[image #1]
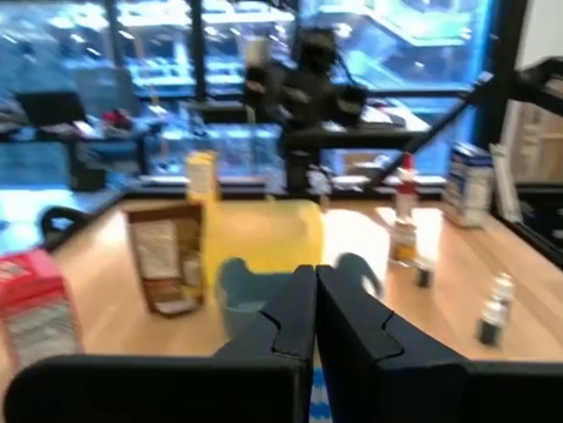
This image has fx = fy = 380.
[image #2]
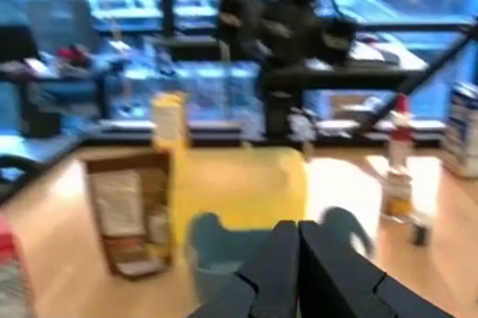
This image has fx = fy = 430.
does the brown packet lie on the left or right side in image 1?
Left

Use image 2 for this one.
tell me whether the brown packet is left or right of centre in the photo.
Left

